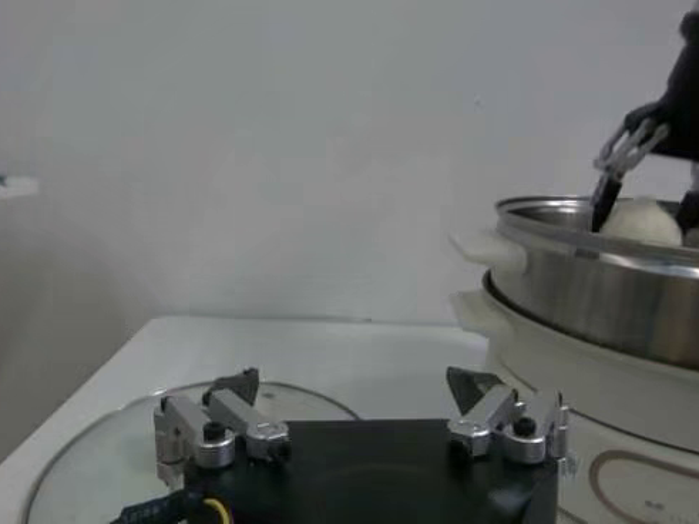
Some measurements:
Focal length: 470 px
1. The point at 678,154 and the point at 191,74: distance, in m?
approx 0.569 m
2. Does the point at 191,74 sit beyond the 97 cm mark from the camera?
No.
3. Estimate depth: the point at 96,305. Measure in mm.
Close to 715 mm.
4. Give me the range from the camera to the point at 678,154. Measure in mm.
The point at 678,154 sits about 419 mm away.
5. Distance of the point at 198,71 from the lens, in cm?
It's 62.9 cm away.
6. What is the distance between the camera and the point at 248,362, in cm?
Looks like 58.0 cm.
